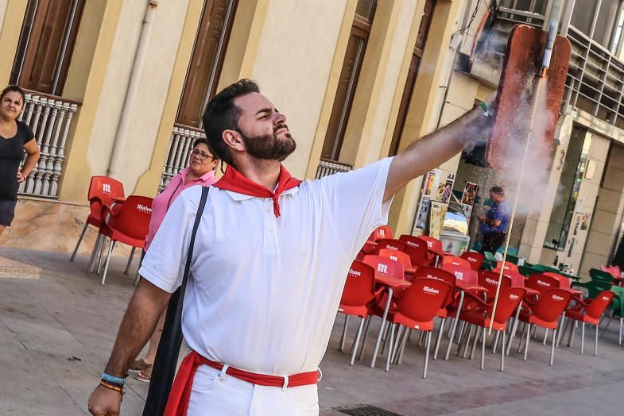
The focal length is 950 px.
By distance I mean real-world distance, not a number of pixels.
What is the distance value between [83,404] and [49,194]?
5.91m

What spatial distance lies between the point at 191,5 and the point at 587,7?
44.1ft

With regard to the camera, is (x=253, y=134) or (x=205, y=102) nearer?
(x=253, y=134)

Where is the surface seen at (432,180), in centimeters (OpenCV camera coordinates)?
(244, -55, 1923)

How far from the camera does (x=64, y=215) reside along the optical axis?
11066 mm

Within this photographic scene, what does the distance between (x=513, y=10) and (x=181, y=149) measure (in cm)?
958

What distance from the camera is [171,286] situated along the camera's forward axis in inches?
110

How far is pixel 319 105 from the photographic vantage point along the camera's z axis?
15.2 meters

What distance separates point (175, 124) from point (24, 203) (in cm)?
292

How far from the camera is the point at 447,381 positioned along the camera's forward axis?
976cm

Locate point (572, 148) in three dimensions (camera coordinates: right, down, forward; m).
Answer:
(6.96, -1.60, 25.49)

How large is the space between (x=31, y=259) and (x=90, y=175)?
5.63 ft

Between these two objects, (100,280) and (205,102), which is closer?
(100,280)

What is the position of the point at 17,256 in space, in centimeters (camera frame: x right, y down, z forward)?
(-312, 52, 995)

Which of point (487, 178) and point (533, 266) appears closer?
point (487, 178)

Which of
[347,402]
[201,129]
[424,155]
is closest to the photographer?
[424,155]

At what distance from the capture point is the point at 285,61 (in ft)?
46.7

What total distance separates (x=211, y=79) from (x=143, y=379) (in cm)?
773

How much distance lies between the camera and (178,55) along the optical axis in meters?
12.2

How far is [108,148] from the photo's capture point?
11711 millimetres

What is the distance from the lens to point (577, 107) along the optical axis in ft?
78.2

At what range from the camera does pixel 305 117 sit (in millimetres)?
15050

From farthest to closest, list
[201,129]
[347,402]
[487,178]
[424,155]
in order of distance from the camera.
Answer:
[201,129], [347,402], [487,178], [424,155]
